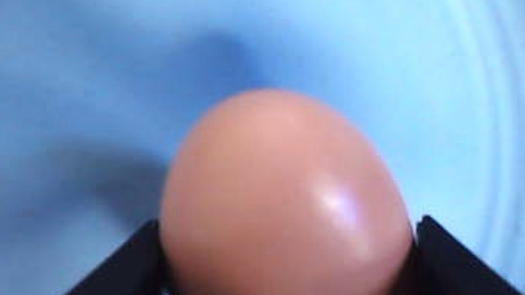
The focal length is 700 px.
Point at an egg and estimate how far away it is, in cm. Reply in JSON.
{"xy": [287, 232], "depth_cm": 9.8}
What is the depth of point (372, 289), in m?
0.100
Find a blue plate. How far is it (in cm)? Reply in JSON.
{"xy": [73, 13], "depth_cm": 16.2}
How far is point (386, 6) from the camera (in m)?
0.183
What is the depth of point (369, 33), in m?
0.180
